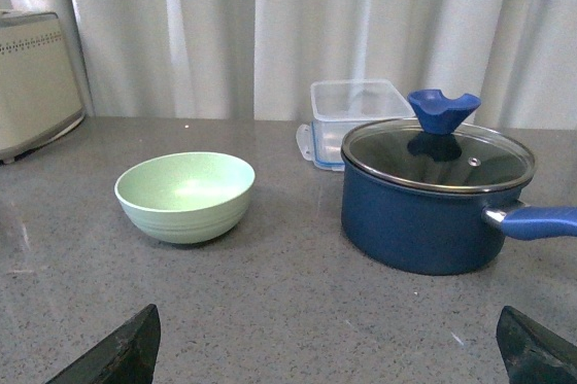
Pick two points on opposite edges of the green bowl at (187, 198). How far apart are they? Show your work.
Actual span: about 12.3 cm
Opposite edges: (117, 198), (249, 198)
Span in the image = 249 - 117 = 132 px
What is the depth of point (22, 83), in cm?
57.9
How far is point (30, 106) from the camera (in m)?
0.60
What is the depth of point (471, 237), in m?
0.33
